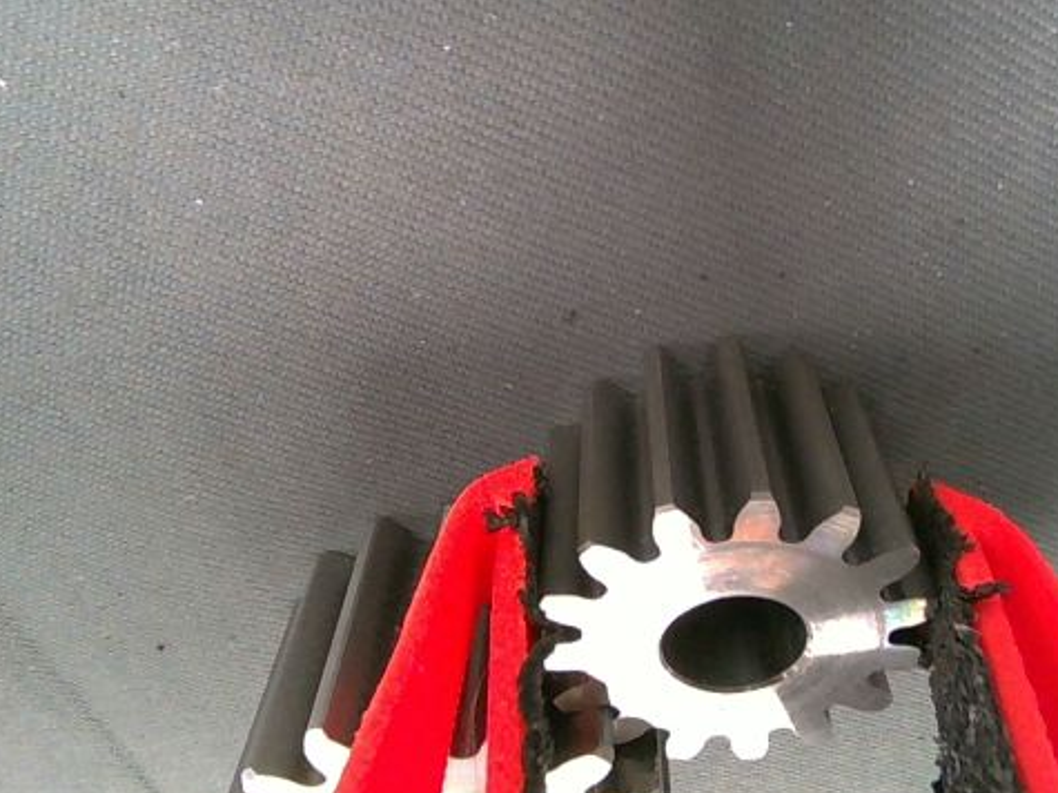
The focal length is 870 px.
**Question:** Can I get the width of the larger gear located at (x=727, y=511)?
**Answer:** Around 0.035 m

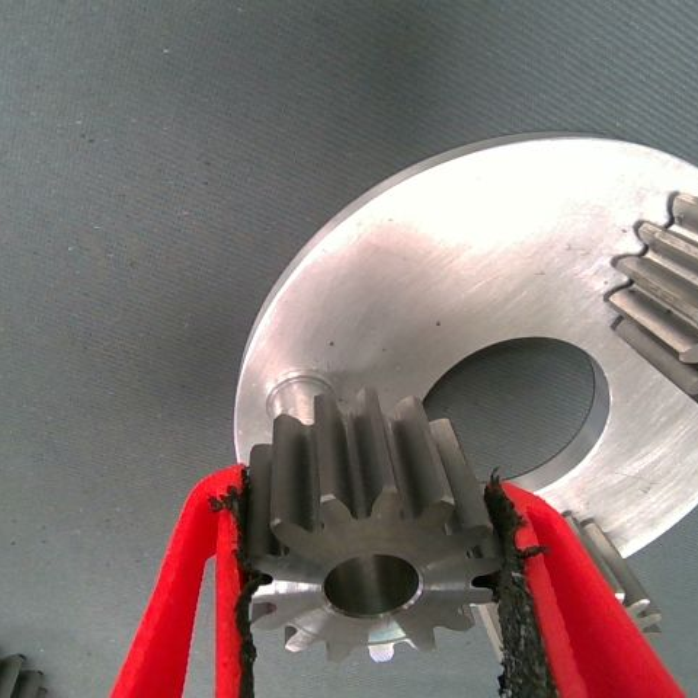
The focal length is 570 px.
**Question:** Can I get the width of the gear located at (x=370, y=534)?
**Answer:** Around 0.035 m

